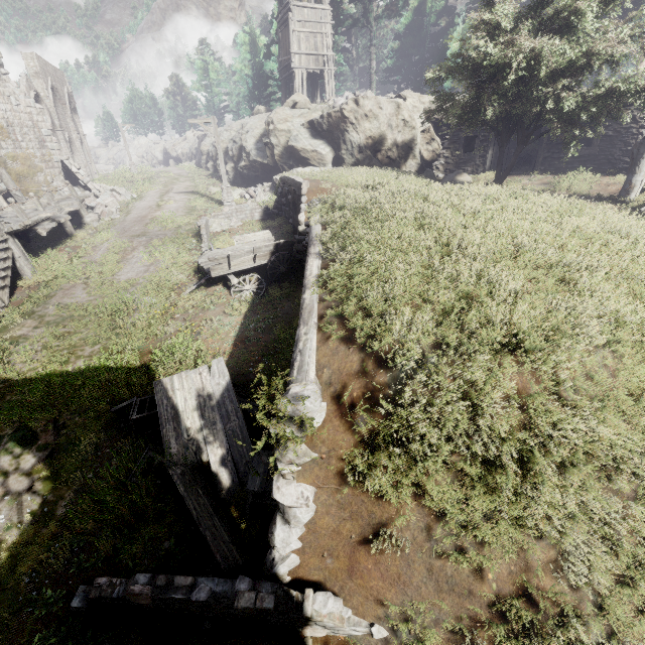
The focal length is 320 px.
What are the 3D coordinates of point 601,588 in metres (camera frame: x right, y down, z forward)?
(2.61, 2.49, 3.03)

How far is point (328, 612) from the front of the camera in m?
3.61

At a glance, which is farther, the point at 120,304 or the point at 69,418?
the point at 120,304

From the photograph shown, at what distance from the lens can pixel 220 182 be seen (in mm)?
27484

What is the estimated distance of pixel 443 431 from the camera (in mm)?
3053

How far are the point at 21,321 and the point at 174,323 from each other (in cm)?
472

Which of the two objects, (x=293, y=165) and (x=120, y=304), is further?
(x=293, y=165)

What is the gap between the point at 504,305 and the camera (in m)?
3.35

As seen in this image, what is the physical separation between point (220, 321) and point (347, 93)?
19736 mm

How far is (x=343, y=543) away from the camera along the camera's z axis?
3.61 m

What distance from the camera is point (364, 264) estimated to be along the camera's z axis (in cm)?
490

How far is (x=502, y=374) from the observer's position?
10.6 feet

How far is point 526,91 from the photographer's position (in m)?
11.1

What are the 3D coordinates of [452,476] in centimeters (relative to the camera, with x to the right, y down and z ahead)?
(129, 153, 322)

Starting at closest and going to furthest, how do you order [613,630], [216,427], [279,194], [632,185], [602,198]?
[613,630] < [216,427] < [632,185] < [602,198] < [279,194]

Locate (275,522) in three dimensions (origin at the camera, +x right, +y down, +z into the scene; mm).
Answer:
(-520, 2220, 3578)

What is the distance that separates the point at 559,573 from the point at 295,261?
33.1 ft

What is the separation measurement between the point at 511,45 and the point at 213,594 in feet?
52.3

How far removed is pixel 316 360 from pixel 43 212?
53.8 ft

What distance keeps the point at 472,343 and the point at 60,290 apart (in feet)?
43.7

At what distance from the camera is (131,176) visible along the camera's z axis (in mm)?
32531

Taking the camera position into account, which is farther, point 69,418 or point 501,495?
point 69,418

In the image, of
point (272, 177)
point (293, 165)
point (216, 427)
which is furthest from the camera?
point (272, 177)
